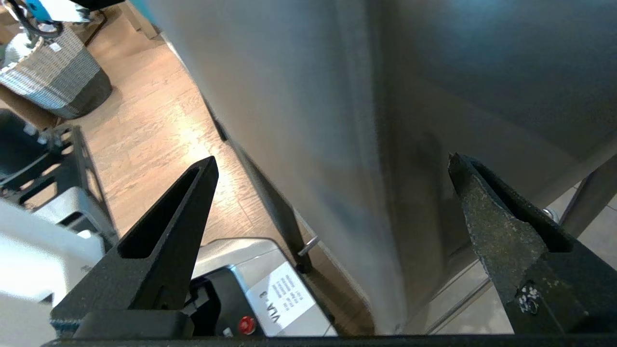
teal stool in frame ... Nope
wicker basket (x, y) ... (53, 77)
